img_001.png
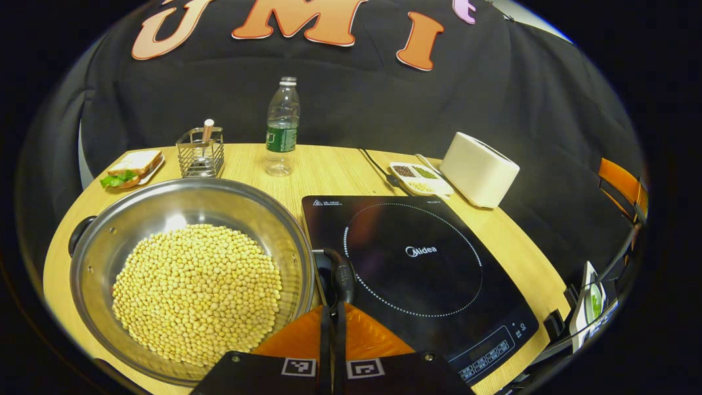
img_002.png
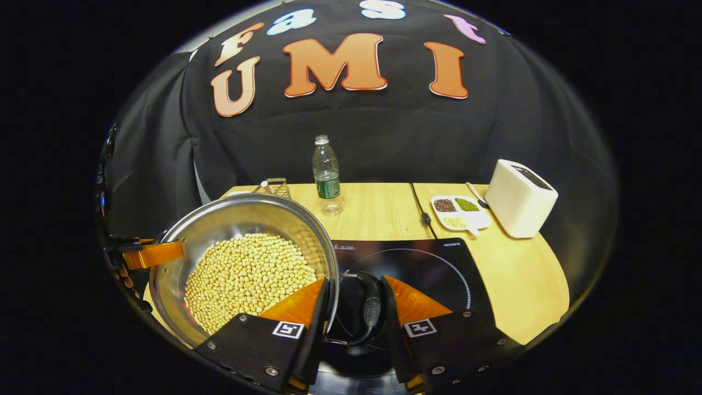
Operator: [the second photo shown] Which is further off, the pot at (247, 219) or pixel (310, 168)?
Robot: Pixel (310, 168)
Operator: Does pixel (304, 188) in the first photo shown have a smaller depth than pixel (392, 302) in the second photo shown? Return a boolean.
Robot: False
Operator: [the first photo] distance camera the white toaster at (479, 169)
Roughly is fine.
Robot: 475 mm
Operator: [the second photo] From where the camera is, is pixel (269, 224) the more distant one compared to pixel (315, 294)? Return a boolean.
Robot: True
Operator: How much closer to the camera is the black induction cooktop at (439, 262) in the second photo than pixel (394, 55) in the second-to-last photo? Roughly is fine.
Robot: 298 mm
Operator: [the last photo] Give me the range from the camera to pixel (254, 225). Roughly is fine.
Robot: 242 mm
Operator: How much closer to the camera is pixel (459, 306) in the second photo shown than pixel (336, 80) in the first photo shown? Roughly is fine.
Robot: 405 mm
